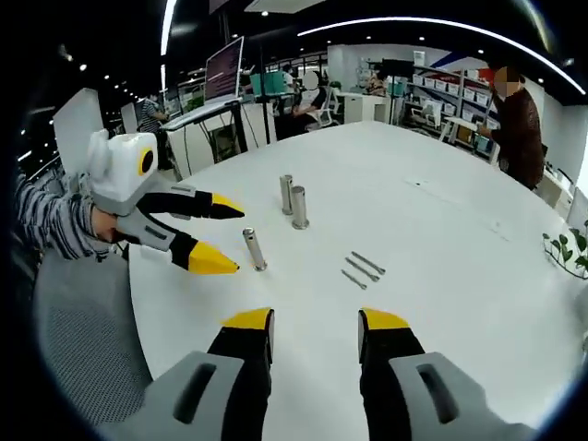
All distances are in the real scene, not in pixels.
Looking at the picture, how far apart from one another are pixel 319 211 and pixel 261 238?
0.352 ft

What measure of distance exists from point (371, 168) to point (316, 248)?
29.4 centimetres

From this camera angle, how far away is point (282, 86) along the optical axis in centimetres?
149.2

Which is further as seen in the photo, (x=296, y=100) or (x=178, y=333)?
(x=296, y=100)

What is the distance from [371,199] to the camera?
0.342 metres

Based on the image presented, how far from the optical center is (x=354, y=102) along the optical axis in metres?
2.817

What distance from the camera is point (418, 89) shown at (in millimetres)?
3306

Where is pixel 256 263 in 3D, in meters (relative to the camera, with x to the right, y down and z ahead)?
(-0.047, 0.053, 0.237)

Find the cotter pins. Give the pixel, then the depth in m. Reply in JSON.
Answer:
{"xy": [362, 269], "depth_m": 0.228}

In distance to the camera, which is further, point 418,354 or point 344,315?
point 344,315

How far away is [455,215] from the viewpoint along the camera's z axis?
0.288 m

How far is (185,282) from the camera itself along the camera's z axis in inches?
9.11

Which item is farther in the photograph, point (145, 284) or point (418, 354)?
point (145, 284)

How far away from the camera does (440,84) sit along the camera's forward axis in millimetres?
2739

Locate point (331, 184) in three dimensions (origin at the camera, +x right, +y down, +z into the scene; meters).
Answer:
(0.078, -0.075, 0.393)

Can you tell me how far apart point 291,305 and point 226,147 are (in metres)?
2.579

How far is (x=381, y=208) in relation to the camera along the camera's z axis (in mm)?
320

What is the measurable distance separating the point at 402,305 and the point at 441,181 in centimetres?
38.4
